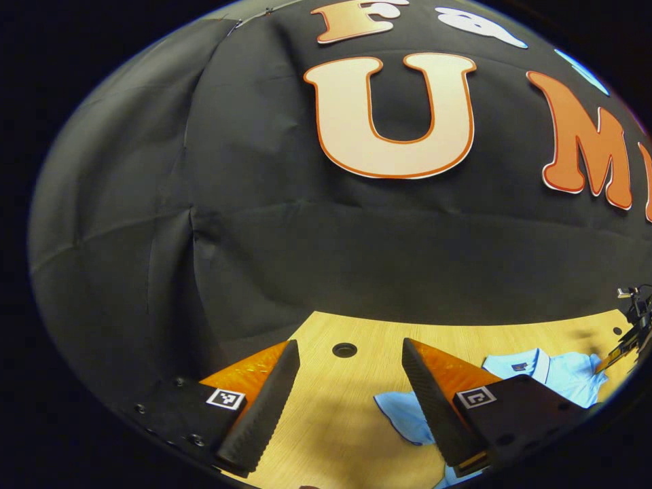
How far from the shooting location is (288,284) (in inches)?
21.95

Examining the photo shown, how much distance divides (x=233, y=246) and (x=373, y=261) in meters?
0.345

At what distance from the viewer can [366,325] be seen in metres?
0.546

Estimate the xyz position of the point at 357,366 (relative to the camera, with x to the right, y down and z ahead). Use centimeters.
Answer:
(6.0, 29.7, 39.5)

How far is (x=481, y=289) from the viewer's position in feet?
1.206

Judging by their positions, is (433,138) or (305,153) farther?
(305,153)

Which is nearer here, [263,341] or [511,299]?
[511,299]

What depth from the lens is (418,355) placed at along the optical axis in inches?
4.24

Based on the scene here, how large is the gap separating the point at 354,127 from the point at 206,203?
1.285 ft

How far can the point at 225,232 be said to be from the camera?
1.652 feet

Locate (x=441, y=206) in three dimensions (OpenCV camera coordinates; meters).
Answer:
(0.208, -0.082, 0.351)

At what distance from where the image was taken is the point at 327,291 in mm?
531

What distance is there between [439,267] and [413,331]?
0.711 feet

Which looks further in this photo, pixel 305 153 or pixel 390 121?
pixel 305 153

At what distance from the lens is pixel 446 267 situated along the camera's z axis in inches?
15.17

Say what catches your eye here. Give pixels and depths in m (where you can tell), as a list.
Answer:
- black cloth wall (358, 258): 0.461 m
- shirt (562, 373)

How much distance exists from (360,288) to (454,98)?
50.5 centimetres

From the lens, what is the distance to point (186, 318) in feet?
1.530
